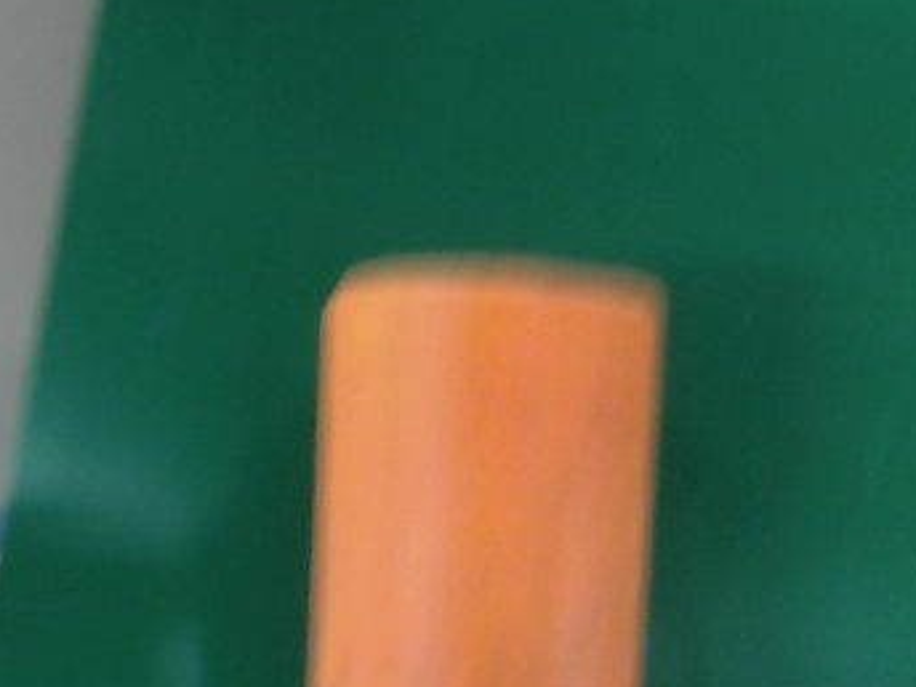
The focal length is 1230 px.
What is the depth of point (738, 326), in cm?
20.6
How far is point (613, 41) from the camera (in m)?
0.205
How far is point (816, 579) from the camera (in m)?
0.208
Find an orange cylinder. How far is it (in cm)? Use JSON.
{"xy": [491, 387], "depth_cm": 17.4}
